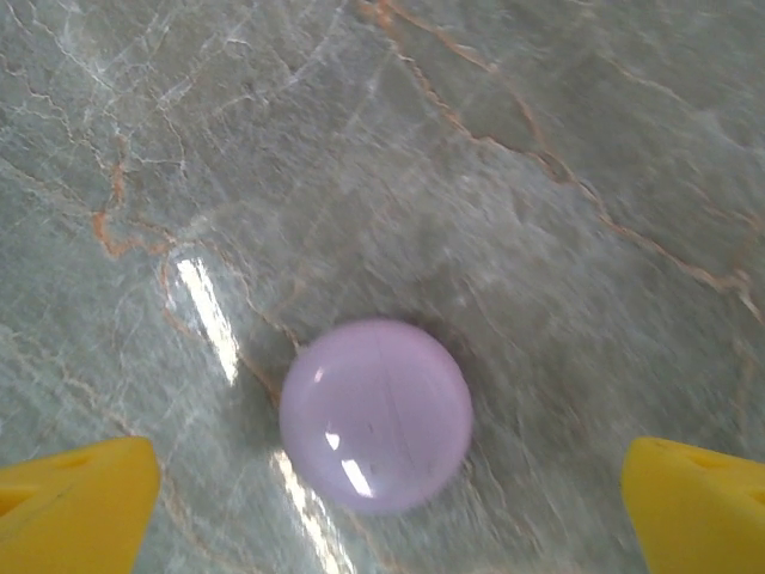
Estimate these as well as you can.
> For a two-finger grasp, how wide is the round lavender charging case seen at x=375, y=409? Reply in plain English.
Maybe 49 mm.
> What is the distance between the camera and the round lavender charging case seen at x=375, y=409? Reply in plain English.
Approximately 115 mm.
